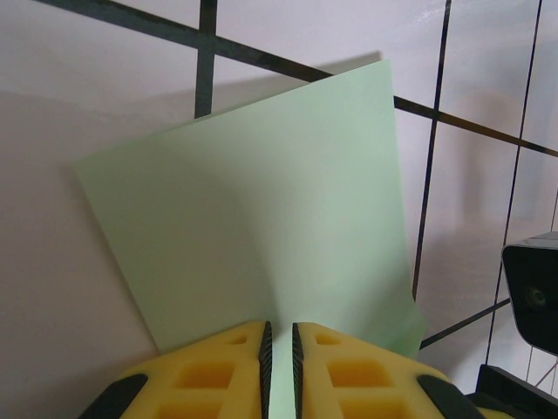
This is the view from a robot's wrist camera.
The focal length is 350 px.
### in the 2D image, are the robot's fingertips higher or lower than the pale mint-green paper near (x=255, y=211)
The robot's fingertips are lower in the 2D image.

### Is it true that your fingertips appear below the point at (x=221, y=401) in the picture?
No.

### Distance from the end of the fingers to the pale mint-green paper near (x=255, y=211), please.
I'd put it at 0.035 metres.

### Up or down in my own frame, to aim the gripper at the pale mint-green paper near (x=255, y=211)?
Go up.

